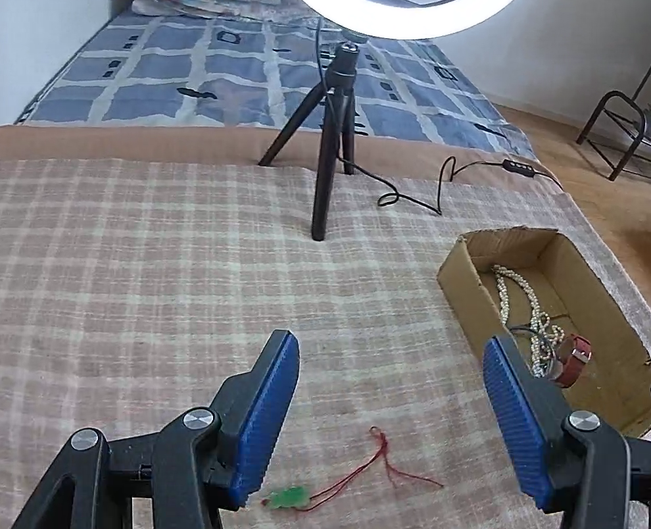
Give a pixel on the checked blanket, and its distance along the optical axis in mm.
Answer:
(124, 283), 347 mm

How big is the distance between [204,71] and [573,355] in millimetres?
739

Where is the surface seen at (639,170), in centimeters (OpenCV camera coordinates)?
(181.1, -53.1, 179.8)

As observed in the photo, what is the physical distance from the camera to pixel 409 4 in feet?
1.040

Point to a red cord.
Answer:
(383, 447)

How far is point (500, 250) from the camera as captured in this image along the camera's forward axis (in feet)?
1.425

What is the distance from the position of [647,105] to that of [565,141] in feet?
2.057

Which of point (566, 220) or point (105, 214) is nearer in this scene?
point (105, 214)

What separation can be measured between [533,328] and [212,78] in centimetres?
65.2

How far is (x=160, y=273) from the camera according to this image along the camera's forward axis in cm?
36.4

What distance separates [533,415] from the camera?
76 mm

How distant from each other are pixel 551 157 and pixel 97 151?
1.734 meters

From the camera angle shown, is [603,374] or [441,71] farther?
[441,71]

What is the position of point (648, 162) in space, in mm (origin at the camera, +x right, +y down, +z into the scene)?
(2057, -638, 1946)

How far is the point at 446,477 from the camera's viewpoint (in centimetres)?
28.7

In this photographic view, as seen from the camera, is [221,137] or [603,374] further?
[221,137]

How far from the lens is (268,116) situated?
0.621 m

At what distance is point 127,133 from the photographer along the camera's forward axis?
0.486 m

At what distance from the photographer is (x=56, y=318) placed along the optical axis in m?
0.303
